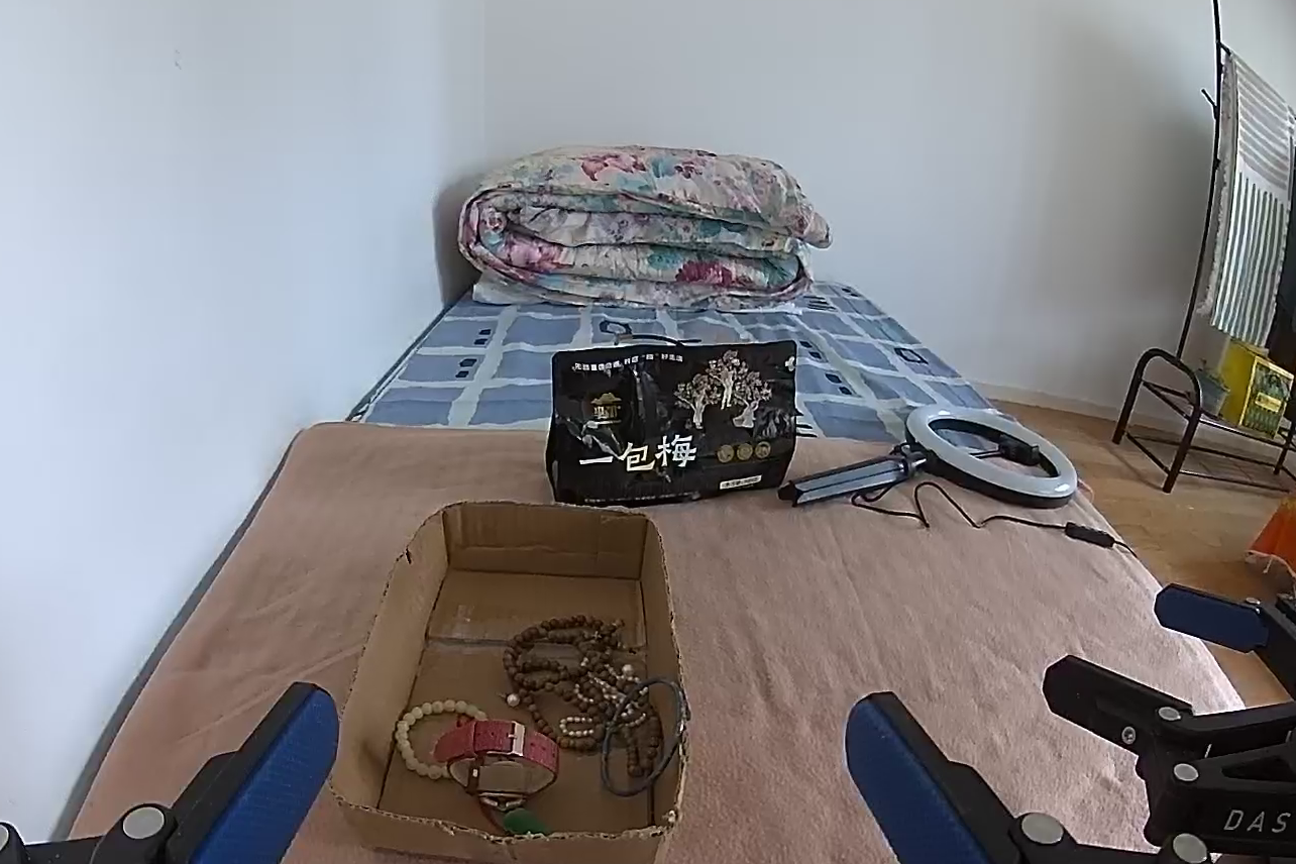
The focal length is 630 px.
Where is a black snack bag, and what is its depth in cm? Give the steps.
Position in the image: (647, 424)
Edges: (670, 343), (672, 500)
Size in pixels = √((672 - 670)² + (500 - 343)²) = 157 px
True size ≈ 14.6 cm
Distance from the camera = focal length · true size / size in pixels = 630 · 14.6 / 157 = 58.6 cm
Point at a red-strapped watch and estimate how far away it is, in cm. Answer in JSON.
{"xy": [519, 770], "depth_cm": 32.0}
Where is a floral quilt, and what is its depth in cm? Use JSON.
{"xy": [664, 228], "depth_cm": 112.8}
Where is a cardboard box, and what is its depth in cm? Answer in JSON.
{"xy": [479, 574], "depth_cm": 48.6}
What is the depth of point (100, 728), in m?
0.33
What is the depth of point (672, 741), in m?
0.30
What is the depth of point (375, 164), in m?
0.78
